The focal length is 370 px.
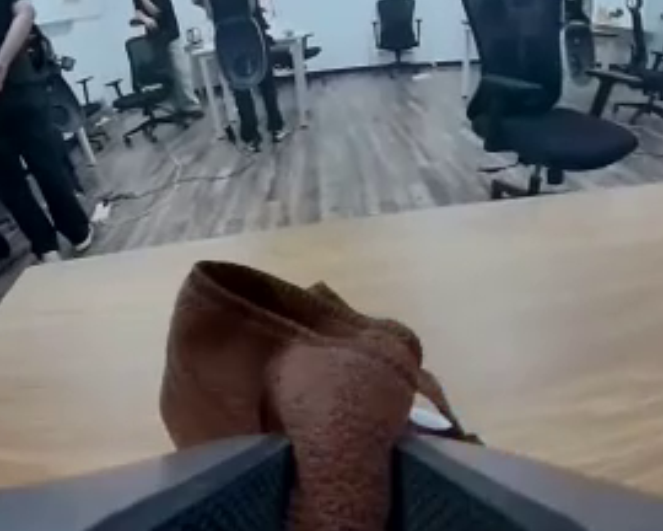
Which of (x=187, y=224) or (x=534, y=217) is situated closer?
(x=534, y=217)

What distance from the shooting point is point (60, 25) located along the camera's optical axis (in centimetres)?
343.4

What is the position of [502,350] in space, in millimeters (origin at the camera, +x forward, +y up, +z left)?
(195, -48, -96)

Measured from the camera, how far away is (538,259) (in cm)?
25.1

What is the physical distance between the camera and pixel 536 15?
1.157 meters

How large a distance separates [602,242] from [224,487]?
31.3cm

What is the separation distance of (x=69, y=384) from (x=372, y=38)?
203.52 inches

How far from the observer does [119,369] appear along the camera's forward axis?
0.701ft

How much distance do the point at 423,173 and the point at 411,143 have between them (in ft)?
1.682

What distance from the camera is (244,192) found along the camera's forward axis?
7.554ft

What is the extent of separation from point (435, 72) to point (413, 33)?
601 millimetres

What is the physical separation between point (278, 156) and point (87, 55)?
355.7 centimetres

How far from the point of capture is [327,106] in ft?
11.884

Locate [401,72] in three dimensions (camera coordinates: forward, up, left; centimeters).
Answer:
(460.0, 260.8, -94.0)

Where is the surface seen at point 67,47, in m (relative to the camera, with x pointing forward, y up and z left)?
(3.666, 2.709, 3.329)

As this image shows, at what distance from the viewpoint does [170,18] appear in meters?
3.357

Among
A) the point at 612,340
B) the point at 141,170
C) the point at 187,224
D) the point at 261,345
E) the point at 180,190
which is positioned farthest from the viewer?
the point at 141,170

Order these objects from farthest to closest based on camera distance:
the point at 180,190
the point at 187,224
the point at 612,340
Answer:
the point at 180,190 → the point at 187,224 → the point at 612,340

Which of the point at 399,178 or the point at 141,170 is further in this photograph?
the point at 141,170

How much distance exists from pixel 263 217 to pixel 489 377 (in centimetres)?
195.4

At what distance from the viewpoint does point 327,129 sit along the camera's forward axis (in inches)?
120.77

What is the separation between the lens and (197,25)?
4057 millimetres

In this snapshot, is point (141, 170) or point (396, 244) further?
point (141, 170)
